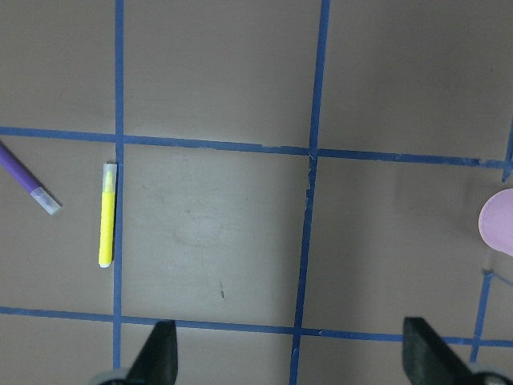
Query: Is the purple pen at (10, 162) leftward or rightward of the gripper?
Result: left
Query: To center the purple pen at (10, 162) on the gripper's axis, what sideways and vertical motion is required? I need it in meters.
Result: left: 0.32 m; up: 0.06 m
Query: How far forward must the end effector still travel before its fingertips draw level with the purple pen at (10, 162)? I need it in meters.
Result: 0.31 m
